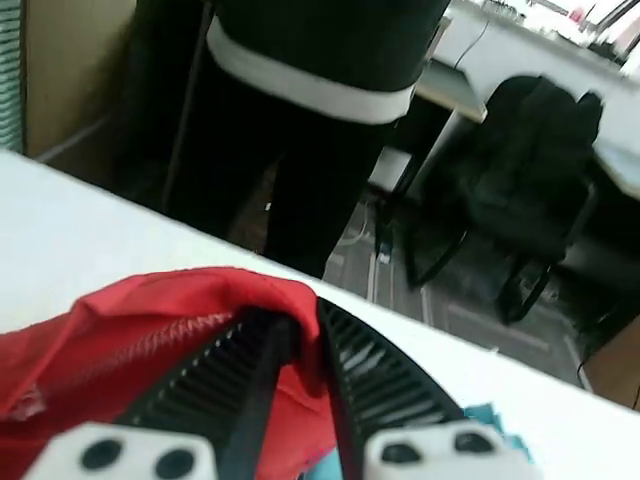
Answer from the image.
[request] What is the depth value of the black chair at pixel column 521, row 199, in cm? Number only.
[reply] 182.9
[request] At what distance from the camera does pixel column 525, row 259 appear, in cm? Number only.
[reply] 199.7
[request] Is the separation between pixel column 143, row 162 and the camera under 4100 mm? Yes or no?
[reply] yes
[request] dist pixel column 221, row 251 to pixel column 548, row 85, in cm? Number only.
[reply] 165.9
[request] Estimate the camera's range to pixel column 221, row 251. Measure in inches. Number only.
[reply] 19.6
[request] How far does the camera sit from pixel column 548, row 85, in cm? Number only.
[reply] 172.0
